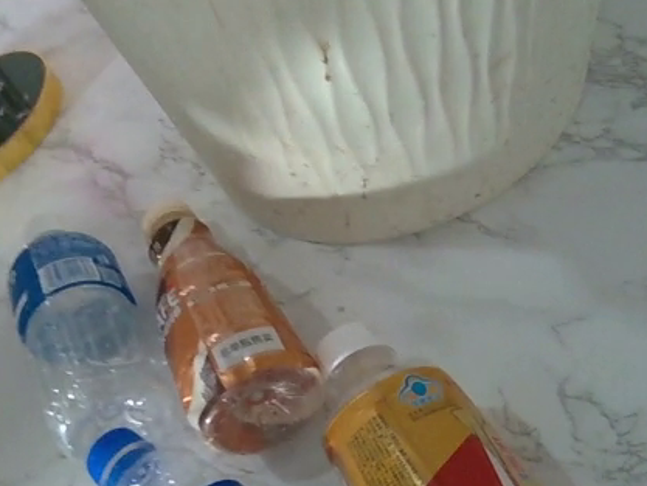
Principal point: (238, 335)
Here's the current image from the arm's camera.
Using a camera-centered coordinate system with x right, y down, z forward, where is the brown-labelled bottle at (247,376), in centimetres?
0.3, 1.6, 24.1
